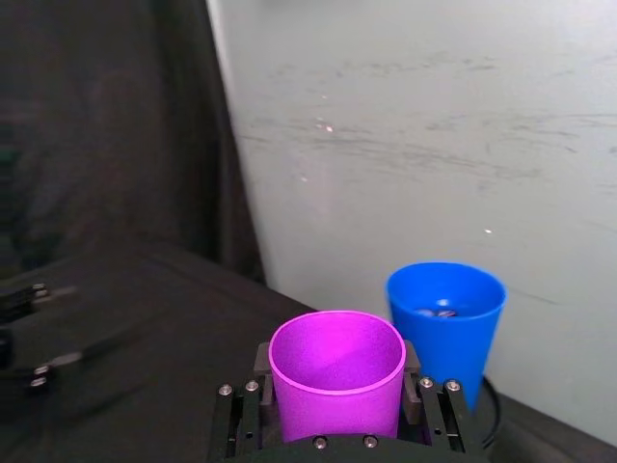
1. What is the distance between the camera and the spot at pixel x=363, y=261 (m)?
0.801
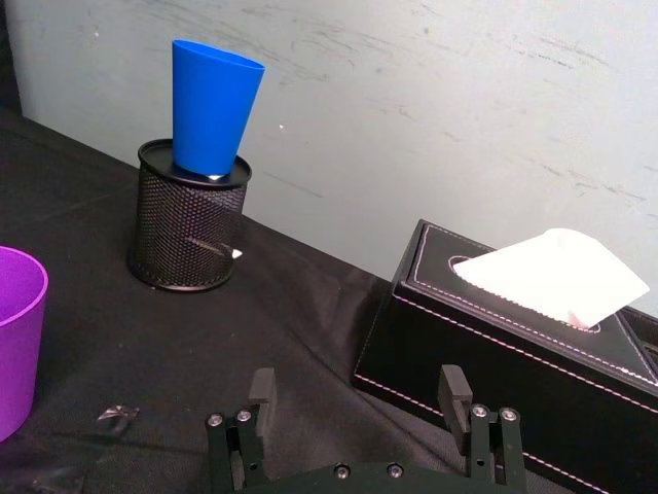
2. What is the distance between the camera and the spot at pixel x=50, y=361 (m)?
0.235
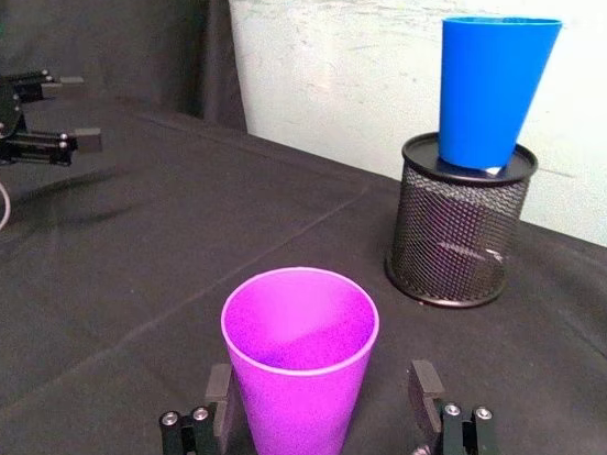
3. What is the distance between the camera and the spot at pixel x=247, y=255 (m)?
0.355
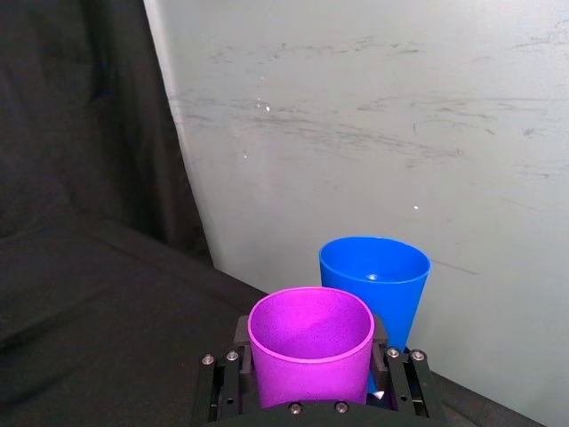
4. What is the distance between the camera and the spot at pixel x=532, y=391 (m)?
0.561
